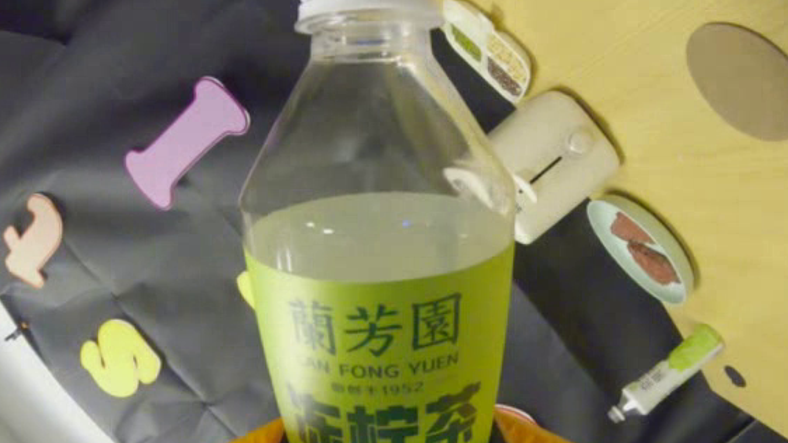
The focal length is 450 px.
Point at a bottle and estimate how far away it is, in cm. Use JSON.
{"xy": [376, 189], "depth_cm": 8.1}
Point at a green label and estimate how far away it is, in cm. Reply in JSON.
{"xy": [383, 351], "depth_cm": 8.3}
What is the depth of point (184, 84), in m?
0.777
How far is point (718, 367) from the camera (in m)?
0.674
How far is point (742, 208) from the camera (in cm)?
37.0
